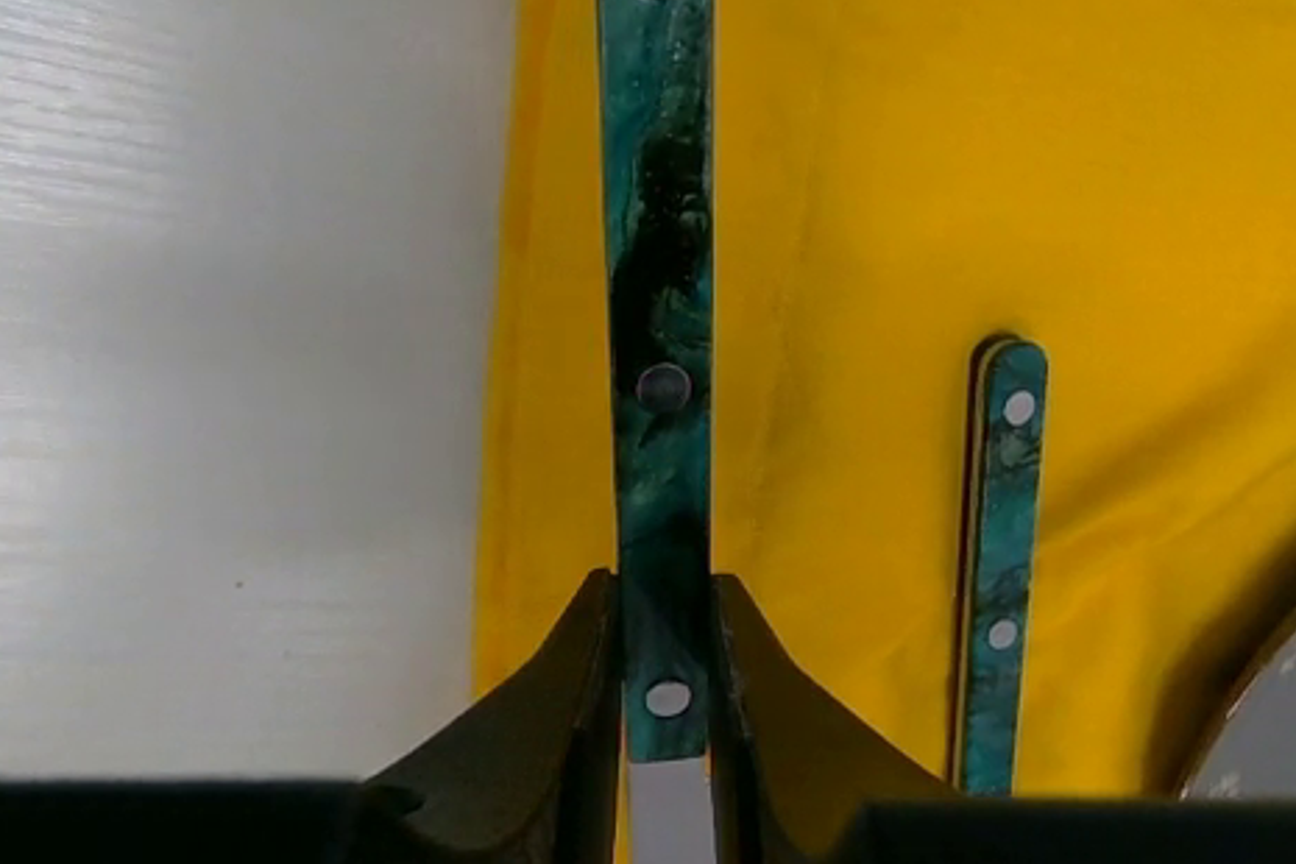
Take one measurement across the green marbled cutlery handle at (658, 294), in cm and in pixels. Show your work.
Actual size ≈ 1.1 cm
Opposite edges: (608, 294), (712, 294)
Size in pixels = 712 − 608 = 104 px
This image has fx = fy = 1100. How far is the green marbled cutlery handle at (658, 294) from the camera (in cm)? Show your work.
Depth = focal length × actual size ÷ size in pixels = 1100 × 1.1 ÷ 104 = 11.6 cm
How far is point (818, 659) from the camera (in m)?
0.201
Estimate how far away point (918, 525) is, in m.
0.199
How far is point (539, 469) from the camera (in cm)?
16.9
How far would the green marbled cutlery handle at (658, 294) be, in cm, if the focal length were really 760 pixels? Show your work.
Depth = focal length × actual size ÷ size in pixels = 760 × 1.1 ÷ 104 = 8.0 cm
